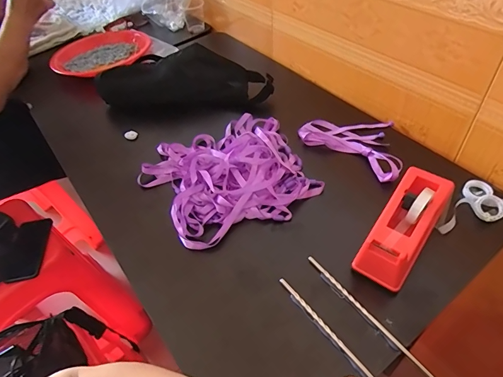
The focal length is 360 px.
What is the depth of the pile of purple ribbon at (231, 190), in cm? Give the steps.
Edge pixels: (141, 187), (283, 137)
True span ≈ 24.0 cm
Span in pixels = √((283 - 141)² + (187 - 137)²) = 151 px
Distance = focal length × true span / span in pixels = 360 × 24.0 / 151 = 57.2 cm
